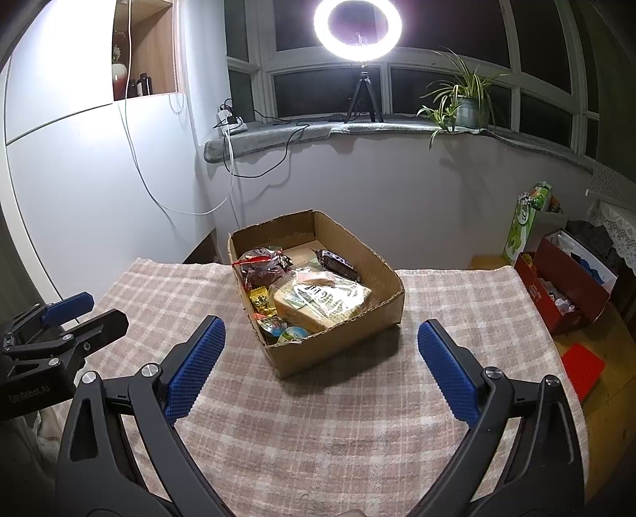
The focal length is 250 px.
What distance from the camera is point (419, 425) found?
6.85 inches

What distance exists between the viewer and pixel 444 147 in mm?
606

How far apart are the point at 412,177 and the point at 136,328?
76.6 cm

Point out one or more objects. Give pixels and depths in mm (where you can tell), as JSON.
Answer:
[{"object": "cardboard box", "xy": [331, 339], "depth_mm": 226}, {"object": "snacks", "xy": [313, 294], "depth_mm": 293}, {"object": "ring light", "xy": [357, 26]}, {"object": "checked-cloth counter", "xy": [357, 429], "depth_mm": 183}]

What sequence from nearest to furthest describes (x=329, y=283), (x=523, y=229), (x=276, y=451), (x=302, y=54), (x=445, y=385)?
(x=445, y=385), (x=276, y=451), (x=329, y=283), (x=523, y=229), (x=302, y=54)

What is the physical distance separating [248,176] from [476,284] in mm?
704

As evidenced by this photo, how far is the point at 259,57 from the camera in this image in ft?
3.488

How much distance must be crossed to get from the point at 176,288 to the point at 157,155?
0.417 metres

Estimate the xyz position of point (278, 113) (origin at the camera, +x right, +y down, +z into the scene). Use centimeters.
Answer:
(-25.7, -84.9, 132.2)

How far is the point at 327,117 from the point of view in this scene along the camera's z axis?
1.250 m

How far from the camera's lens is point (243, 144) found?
2.251 ft

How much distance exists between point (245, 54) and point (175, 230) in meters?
1.109

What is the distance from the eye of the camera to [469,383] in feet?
0.199

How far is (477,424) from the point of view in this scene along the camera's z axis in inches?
1.72

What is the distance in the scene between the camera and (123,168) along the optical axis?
423 mm

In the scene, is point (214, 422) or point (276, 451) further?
point (214, 422)

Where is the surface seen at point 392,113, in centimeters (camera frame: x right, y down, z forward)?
(41.4, -79.4, 120.5)

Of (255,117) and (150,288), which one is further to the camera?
(255,117)
